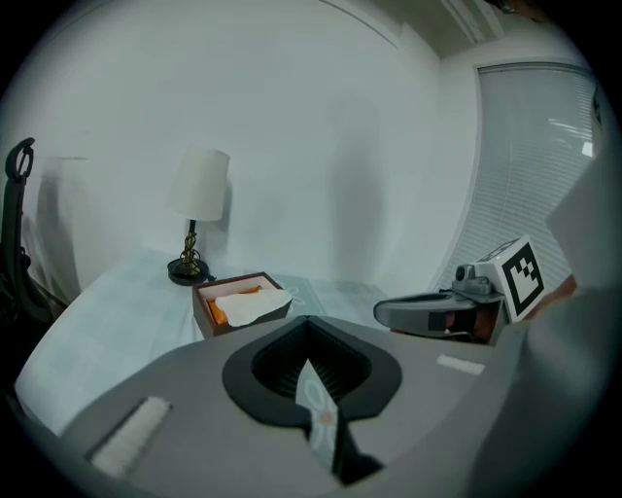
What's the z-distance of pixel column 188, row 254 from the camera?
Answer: Roughly 0.363 m.
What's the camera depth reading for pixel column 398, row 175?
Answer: That's 0.638 m.
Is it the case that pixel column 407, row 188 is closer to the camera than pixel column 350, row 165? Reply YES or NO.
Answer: NO
